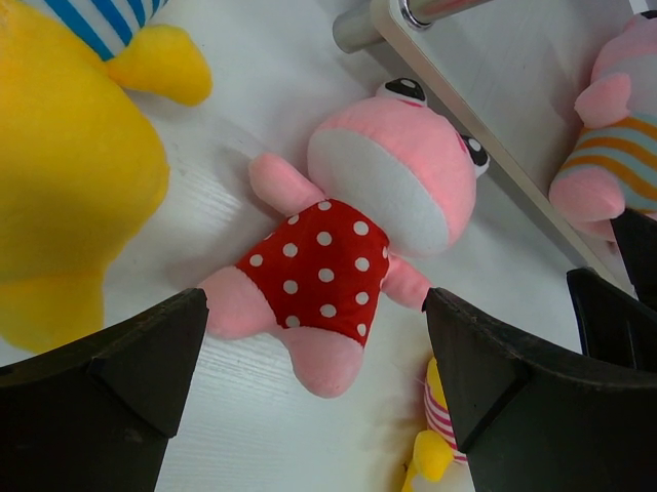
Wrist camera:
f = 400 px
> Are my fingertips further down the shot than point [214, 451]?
no
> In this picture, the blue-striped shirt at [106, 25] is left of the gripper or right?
left
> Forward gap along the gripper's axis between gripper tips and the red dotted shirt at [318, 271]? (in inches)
1.7 in
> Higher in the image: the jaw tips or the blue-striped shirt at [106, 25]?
the blue-striped shirt at [106, 25]
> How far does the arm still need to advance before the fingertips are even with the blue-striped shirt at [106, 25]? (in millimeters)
65 mm
